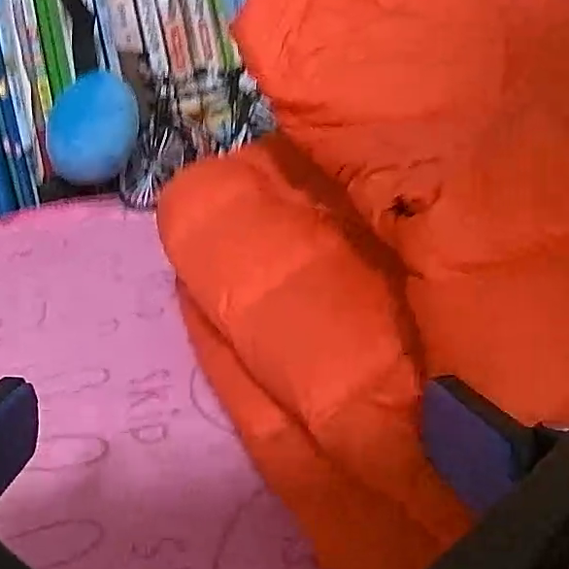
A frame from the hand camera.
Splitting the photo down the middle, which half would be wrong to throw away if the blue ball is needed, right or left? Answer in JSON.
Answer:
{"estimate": "left"}
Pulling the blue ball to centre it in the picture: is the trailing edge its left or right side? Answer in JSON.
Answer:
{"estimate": "left"}
